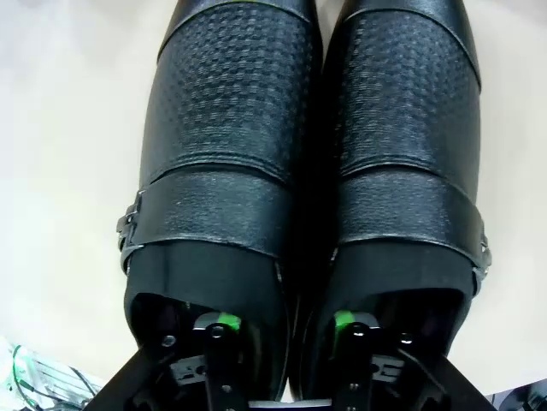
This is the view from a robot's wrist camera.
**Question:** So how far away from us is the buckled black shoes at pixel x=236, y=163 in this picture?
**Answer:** 10.0 cm

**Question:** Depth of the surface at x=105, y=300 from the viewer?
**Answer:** 20.5 cm

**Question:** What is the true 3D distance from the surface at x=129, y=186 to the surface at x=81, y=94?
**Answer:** 7.2 cm

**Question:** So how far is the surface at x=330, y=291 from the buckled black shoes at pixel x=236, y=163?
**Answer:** 5.1 cm

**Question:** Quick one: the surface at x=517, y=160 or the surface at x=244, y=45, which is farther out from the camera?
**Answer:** The surface at x=517, y=160

